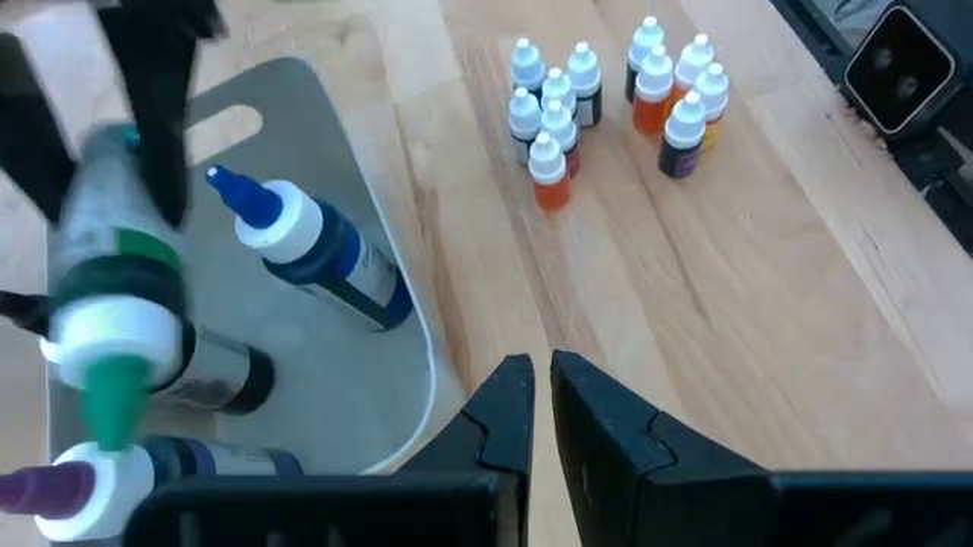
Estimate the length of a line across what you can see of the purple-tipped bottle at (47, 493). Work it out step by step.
Physical span ≈ 1.4 cm
Edge pixels: (47, 467), (47, 517)
Span in pixels = 517 - 467 = 50 px
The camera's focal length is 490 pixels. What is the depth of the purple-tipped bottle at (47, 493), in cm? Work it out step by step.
Distance from the camera = focal length · physical span / span in pixels = 490 · 1.4 / 50 = 13.7 cm
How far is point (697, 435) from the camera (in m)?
0.068
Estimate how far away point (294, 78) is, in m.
0.245
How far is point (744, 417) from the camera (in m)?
0.204
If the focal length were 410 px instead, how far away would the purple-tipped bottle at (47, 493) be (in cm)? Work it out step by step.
Distance from the camera = focal length · physical span / span in pixels = 410 · 1.4 / 50 = 11.5 cm
